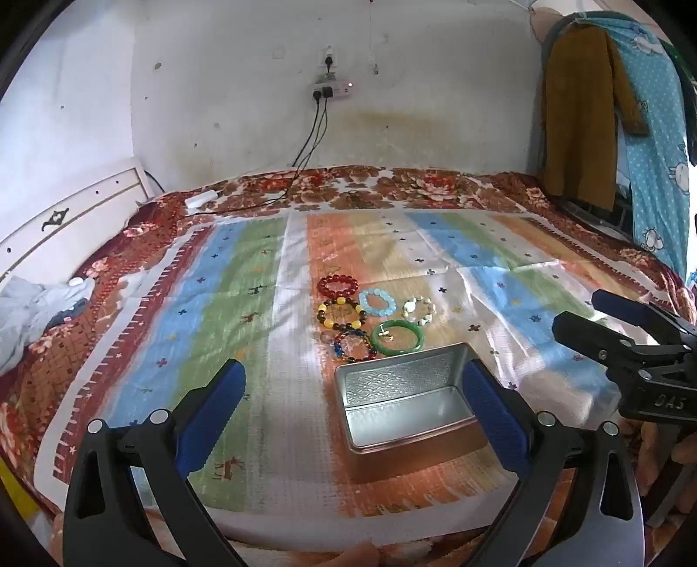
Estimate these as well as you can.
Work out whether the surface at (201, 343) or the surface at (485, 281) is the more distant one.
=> The surface at (485, 281)
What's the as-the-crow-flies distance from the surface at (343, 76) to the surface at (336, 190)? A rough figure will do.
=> 54 cm
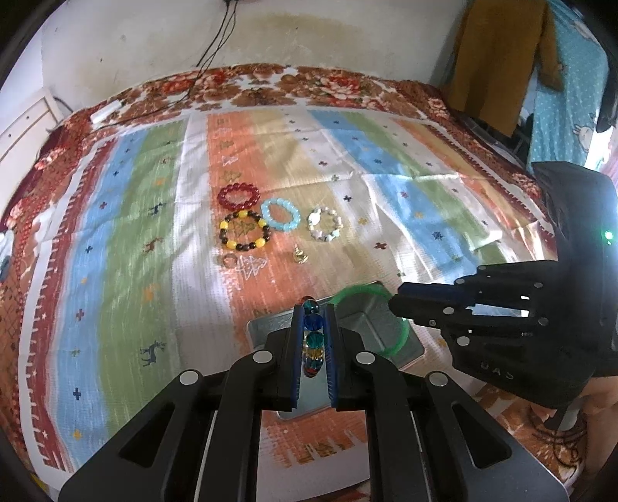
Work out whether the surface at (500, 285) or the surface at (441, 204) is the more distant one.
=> The surface at (441, 204)
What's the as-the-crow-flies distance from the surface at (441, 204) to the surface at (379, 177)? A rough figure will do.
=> 15 cm
